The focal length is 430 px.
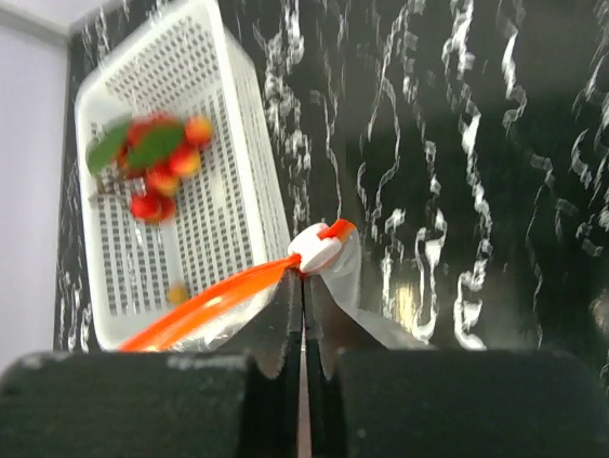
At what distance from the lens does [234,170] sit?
52.1 centimetres

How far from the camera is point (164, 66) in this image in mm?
520

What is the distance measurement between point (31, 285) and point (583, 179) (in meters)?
0.846

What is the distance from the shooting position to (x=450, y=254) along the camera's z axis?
1.227ft

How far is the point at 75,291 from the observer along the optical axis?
718 mm

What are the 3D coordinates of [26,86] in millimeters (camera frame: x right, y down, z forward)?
(-509, -261, 769)

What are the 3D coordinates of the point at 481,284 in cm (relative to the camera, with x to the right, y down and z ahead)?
(15.1, 4.7, 35.8)

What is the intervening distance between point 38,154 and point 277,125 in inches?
21.37

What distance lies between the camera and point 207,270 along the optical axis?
53.6cm

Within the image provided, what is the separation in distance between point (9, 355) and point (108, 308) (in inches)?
15.05

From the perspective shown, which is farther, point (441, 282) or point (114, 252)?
point (114, 252)

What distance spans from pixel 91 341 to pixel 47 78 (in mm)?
504

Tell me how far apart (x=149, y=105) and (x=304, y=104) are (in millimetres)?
237

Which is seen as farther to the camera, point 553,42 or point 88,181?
point 88,181

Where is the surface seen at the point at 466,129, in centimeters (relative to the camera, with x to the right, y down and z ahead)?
(14.5, -8.9, 37.3)

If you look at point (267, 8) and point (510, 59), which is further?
point (267, 8)

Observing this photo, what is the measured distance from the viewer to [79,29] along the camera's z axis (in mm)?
776

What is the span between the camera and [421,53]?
0.402 m

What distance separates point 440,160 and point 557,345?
0.588 ft

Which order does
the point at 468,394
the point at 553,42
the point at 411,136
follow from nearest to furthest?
the point at 468,394 < the point at 553,42 < the point at 411,136

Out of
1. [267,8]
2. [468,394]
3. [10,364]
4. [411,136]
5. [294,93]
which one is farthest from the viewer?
[10,364]

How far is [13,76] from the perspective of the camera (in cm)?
75.3

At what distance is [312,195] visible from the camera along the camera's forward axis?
1.512 feet
